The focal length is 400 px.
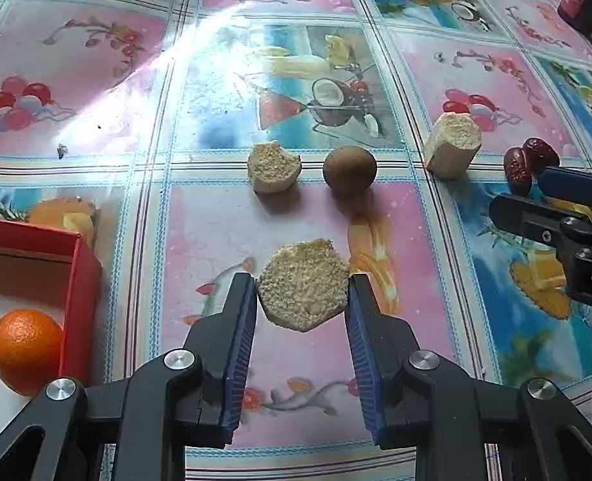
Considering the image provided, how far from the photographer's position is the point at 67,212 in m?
0.18

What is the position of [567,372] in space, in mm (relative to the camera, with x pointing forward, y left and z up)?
(162, -139, -74)

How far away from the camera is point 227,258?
17.6 centimetres

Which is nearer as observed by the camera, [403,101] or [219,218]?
[219,218]

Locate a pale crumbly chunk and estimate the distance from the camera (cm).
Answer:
[302, 285], 11.9 cm

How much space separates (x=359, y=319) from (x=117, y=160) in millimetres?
159

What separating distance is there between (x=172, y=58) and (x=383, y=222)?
0.569ft

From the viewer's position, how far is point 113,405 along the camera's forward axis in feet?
0.23

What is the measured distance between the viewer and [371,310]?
0.10 m

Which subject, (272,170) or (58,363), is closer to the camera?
(58,363)

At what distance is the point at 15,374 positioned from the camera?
0.364ft

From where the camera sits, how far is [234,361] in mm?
82

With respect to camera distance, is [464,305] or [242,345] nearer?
[242,345]

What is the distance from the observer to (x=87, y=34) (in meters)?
0.22

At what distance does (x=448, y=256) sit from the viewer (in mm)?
187

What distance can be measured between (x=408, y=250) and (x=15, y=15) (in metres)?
0.30

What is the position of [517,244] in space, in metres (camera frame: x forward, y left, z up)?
(0.195, -0.123, -0.005)

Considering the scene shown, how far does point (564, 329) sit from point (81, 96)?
314 millimetres
